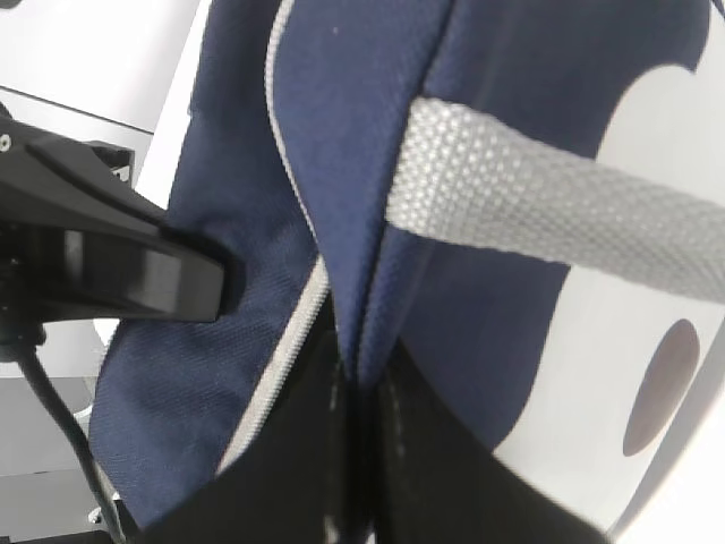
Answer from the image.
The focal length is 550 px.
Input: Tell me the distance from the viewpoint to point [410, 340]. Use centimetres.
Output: About 12.3 centimetres
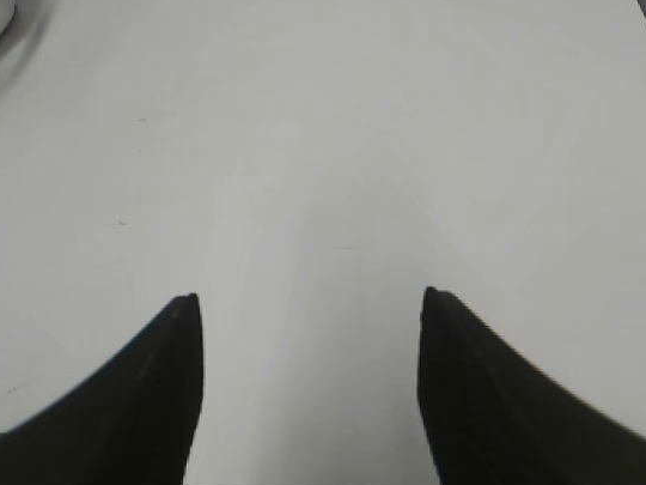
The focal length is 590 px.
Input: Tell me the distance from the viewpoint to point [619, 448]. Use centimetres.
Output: About 7.0 centimetres
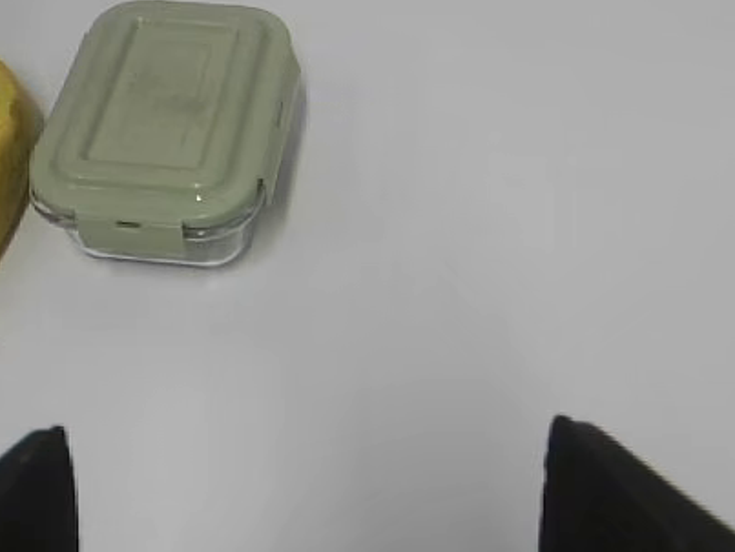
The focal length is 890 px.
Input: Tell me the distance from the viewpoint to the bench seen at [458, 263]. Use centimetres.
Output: About 42.9 centimetres
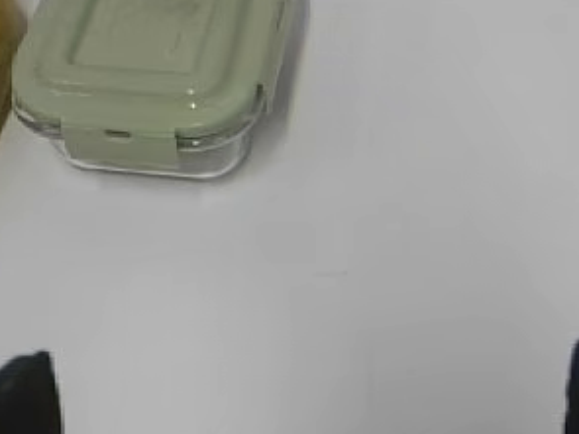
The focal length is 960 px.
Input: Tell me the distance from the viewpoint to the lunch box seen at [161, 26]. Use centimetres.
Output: About 40.4 centimetres
